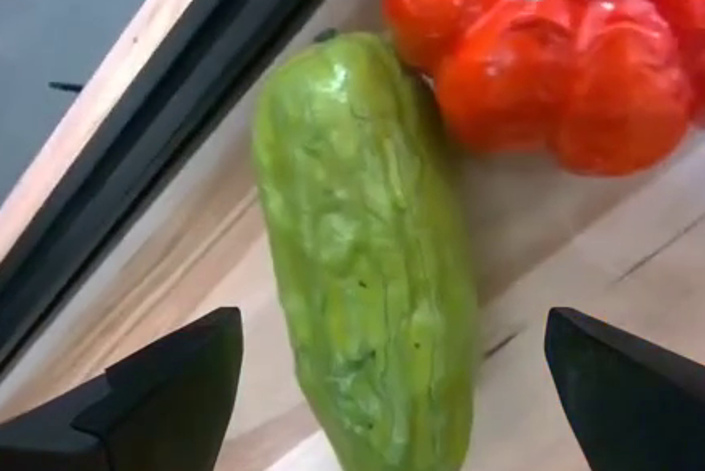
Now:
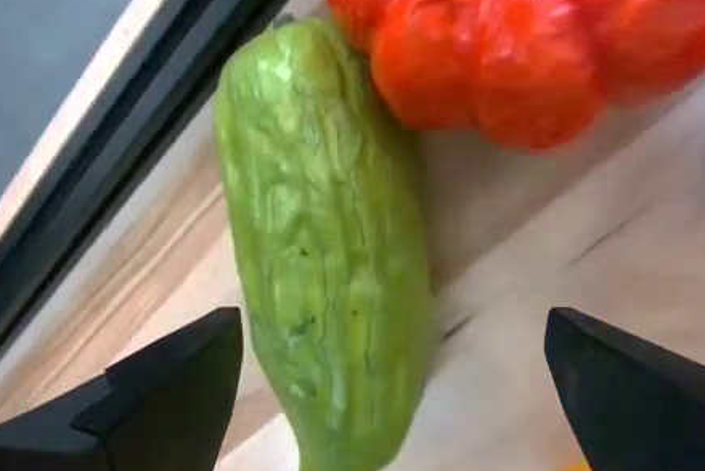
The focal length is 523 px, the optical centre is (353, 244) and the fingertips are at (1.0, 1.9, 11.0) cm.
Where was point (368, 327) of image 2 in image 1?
[431, 360]
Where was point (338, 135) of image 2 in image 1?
[397, 160]
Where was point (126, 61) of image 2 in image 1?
[142, 72]
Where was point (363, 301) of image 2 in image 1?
[426, 333]
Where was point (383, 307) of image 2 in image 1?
[444, 339]
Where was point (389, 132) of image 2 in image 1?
[442, 155]
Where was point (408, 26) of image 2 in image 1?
[495, 50]
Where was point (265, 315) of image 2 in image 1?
[316, 348]
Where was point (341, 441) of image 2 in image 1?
out of view
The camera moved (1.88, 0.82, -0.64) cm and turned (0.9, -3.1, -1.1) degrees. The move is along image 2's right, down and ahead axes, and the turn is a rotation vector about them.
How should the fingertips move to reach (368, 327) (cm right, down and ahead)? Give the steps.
Match in image 1: (431, 360)
Lens distortion: small
Without the rotation = (431, 360) rotated by (-0.9, 3.1, 1.1) degrees = (458, 372)
Shift in x = 458 - 368 = 90 px
Pixels from centre = 458 - 353 = 105 px
Depth = (focal length * move right - pixels from centre * move ahead) / shift = (523 * 1.88 - 105 * (-0.64)) / 90 = (983.24 - (-67.2)) / 90 = 1050.44 / 90 = 11.7 cm
Right of the camera = (x - centre x) * depth / focal length = (368 - 353) * 11.7 / 523 = 0.3 cm
Down from the camera = (y - centre y) * depth / focal length = (327 - 244) * 11.7 / 523 = 1.9 cm
From the fingertips = (right, down, depth) - fingertips = (0.3, 1.9, 11.7) - (1.0, 1.9, 11.0) = (-0.7, 0.0, 0.7) cm
Between the fingers? maybe
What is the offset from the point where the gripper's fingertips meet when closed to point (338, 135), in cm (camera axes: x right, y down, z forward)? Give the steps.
Match in image 1: (397, 160)
Lens distortion: small
Without the rotation = (397, 160) rotated by (-0.9, 3.1, 1.1) degrees = (427, 169)
Shift in x = 427 - 338 = 89 px
Pixels from centre = 427 - 353 = 74 px
Depth = (focal length * move right - pixels from centre * move ahead) / shift = (523 * 1.88 - 74 * (-0.64)) / 89 = (983.24 - (-47.36)) / 89 = 1030.6 / 89 = 11.6 cm
Right of the camera = (x - centre x) * depth / focal length = (338 - 353) * 11.6 / 523 = -0.3 cm
Down from the camera = (y - centre y) * depth / focal length = (135 - 244) * 11.6 / 523 = -2.4 cm
From the fingertips = (right, down, depth) - fingertips = (-0.3, -2.4, 11.6) - (1.0, 1.9, 11.0) = (-1.3, -4.3, 0.6) cm
Between the fingers? no
